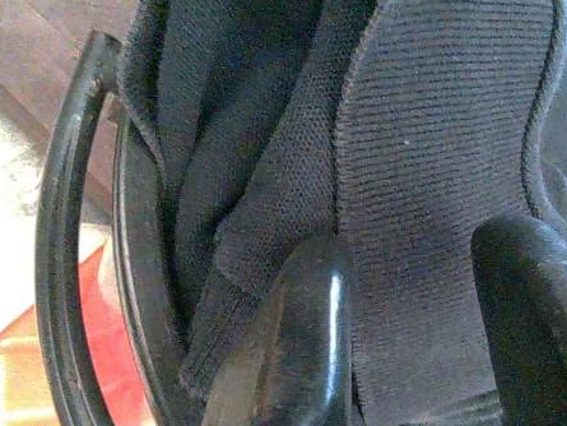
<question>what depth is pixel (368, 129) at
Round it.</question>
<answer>About 10 cm from the camera.</answer>
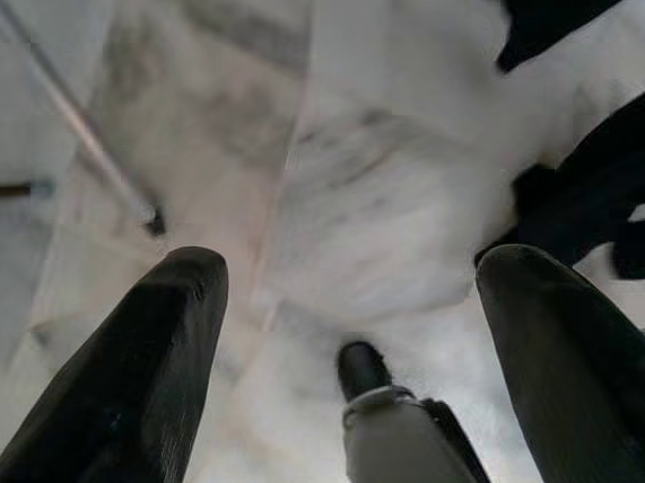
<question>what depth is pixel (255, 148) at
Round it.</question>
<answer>About 66 cm from the camera.</answer>
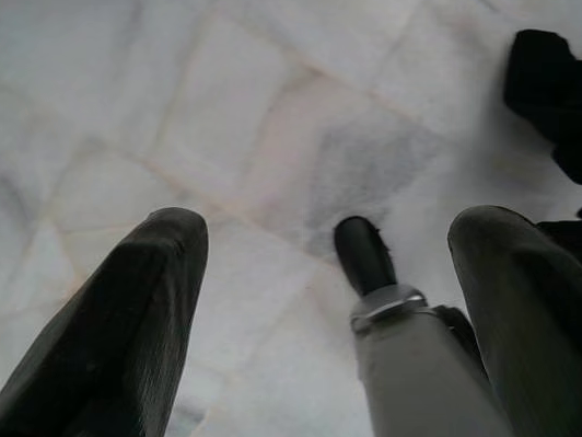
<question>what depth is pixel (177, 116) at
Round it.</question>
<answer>About 65 cm from the camera.</answer>
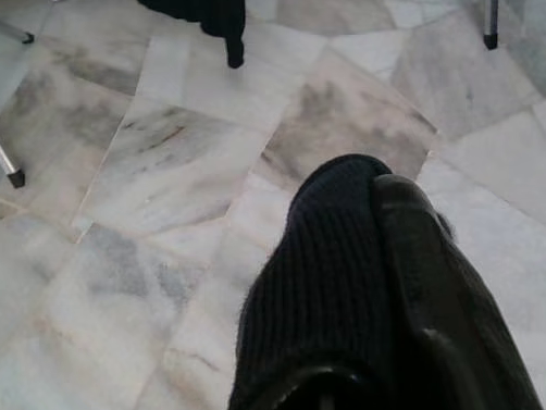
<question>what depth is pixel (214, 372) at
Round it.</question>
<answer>About 70 cm from the camera.</answer>
